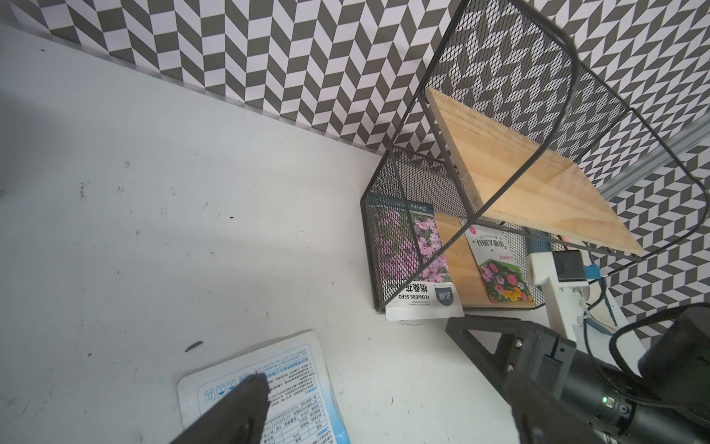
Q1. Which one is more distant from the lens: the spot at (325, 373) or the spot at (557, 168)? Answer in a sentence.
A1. It would be the spot at (557, 168).

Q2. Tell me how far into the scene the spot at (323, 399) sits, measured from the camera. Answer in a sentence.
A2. I'd say 21.4 centimeters.

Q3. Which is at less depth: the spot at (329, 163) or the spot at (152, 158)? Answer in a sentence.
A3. The spot at (152, 158) sits closer.

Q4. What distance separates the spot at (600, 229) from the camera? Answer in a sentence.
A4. The camera is 26.8 centimeters from the spot at (600, 229).

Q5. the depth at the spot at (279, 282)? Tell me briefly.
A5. Estimated at 25.1 centimeters.

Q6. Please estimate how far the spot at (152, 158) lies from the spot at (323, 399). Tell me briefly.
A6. Around 28.3 centimeters, point to point.

